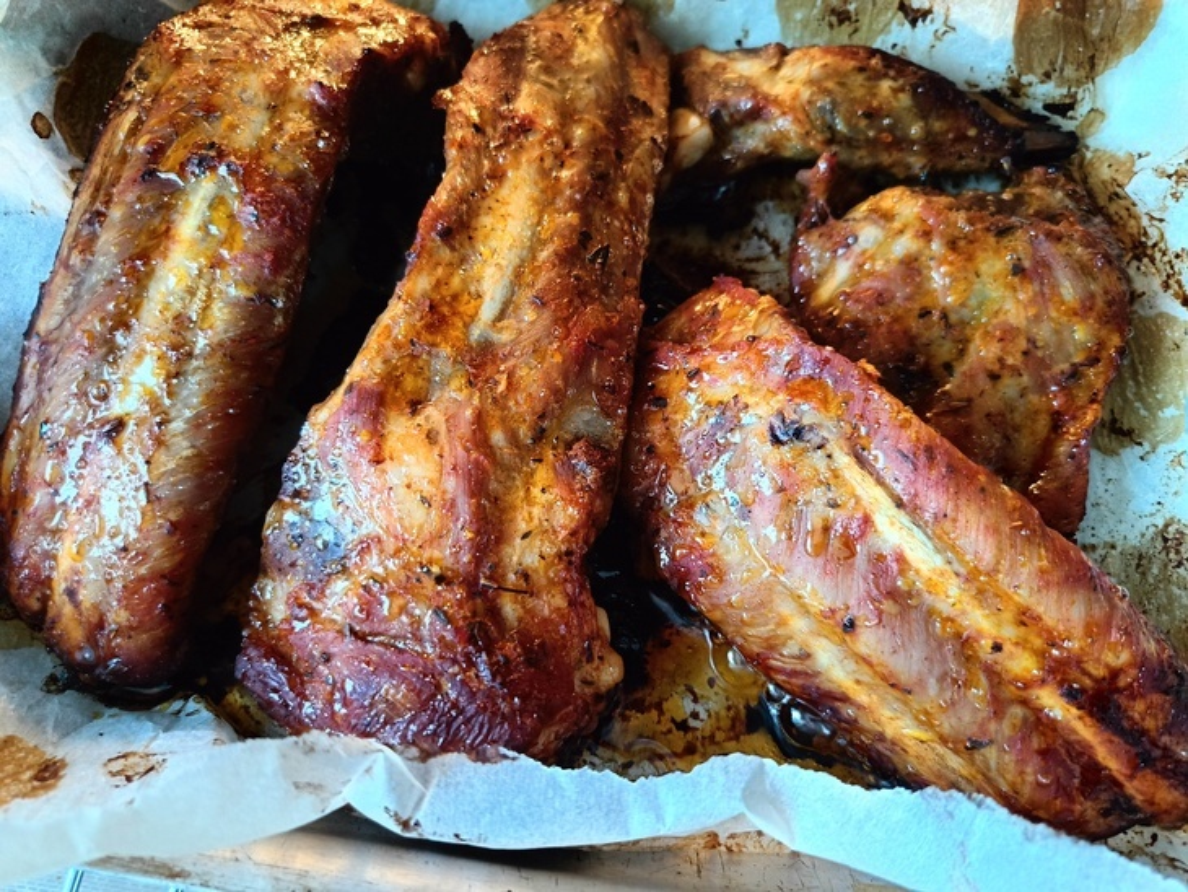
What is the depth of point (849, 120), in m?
0.30
